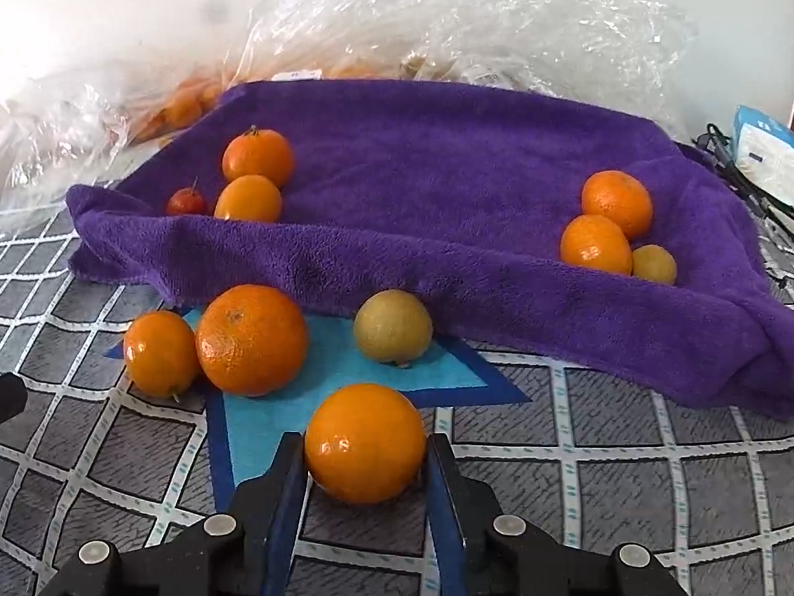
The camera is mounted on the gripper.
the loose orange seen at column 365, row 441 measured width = 3.2 cm
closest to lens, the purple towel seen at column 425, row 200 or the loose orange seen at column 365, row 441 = the loose orange
